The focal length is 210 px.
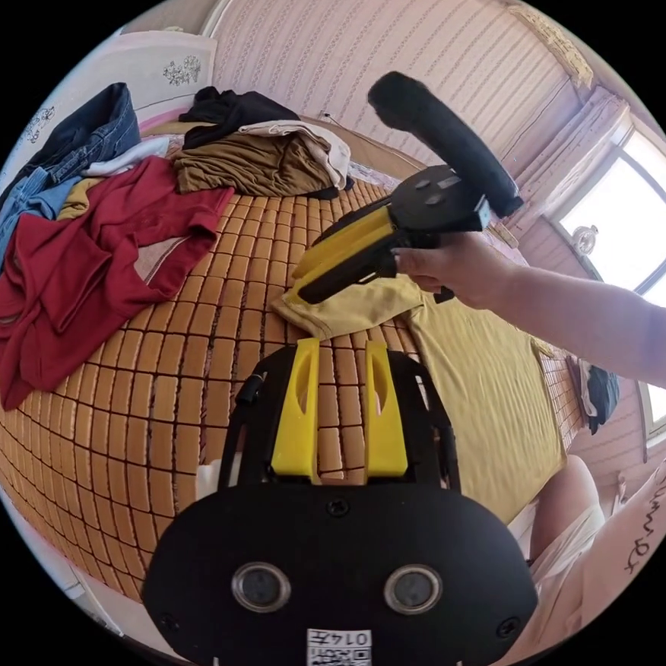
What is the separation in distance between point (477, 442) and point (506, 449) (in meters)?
0.082

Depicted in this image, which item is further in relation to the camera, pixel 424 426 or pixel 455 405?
pixel 455 405

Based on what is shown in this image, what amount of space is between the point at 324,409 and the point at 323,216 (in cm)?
30.2

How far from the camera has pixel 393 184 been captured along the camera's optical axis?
612mm

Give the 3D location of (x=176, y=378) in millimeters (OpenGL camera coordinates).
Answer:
(-131, -37, -149)

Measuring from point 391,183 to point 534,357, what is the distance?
0.685 m

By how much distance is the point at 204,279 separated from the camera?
0.678 feet

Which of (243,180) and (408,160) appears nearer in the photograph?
(243,180)

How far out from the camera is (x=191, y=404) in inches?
5.73

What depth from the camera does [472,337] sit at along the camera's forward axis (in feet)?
1.046

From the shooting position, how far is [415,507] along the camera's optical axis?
0.138ft

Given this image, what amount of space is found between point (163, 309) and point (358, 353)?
0.668 ft

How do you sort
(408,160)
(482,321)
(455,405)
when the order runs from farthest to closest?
(408,160), (482,321), (455,405)

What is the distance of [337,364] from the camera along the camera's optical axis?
208 millimetres

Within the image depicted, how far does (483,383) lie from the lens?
27.3 centimetres

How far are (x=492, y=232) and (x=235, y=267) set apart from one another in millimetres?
1288

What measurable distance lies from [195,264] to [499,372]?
0.480 meters

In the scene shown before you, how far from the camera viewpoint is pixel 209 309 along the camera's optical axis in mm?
190

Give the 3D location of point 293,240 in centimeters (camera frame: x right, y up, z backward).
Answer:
(-5.4, 12.6, -27.6)

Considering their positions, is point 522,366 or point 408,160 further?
point 408,160

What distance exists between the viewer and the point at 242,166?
11.38 inches

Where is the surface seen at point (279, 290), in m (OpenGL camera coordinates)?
(-0.059, 0.047, -0.231)

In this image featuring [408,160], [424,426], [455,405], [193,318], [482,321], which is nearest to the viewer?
[424,426]
